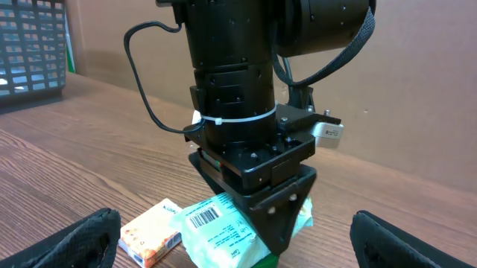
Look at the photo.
<question>The barcode label @ <174, 240>, relative to the gripper: left side or right side?</question>
<answer>Left.</answer>
<question>Seen from my wrist camera, is the barcode label @ <174, 240> above or below my line, and how far?</question>
<answer>16.4 centimeters down.</answer>
<question>How much distance separates the camera from the barcode label @ <174, 240>?</question>
<answer>28.6 centimeters.</answer>
